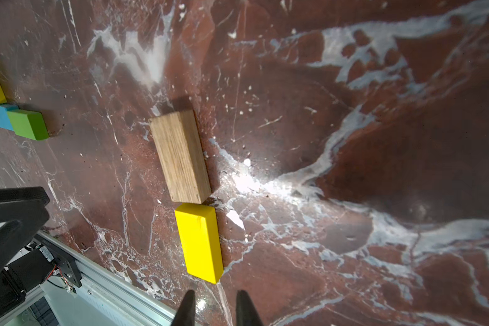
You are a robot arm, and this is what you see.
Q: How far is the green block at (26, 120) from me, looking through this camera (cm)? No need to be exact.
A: about 25 cm
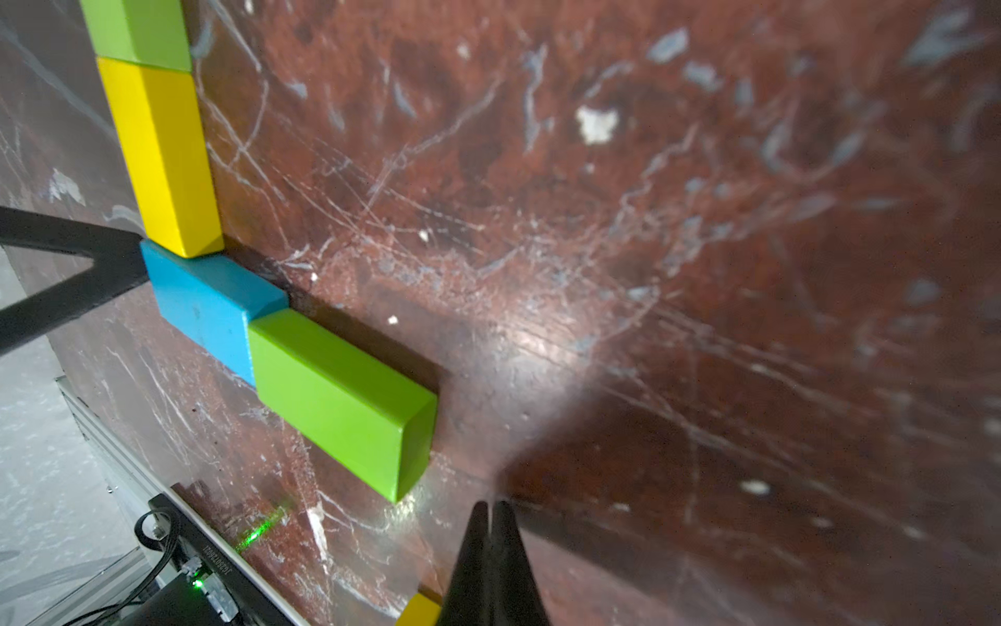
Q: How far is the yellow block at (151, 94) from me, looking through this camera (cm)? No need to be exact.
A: about 9 cm
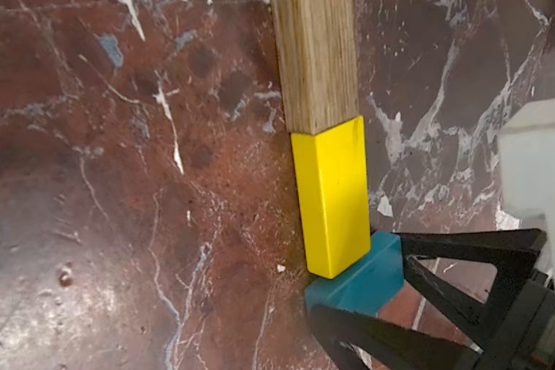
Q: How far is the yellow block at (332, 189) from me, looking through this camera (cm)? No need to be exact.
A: about 20 cm
